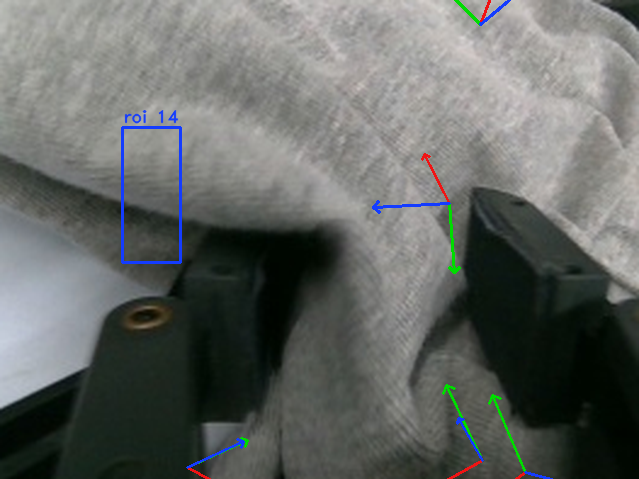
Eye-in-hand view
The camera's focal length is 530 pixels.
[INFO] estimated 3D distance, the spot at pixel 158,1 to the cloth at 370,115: 38 mm
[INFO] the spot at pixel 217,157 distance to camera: 74 mm
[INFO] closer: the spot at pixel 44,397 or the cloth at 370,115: The spot at pixel 44,397
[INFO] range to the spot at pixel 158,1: 79 mm
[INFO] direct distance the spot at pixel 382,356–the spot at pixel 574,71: 96 mm
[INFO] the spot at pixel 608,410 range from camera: 70 mm
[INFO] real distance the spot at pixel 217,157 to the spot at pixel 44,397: 38 mm
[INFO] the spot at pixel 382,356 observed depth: 76 mm
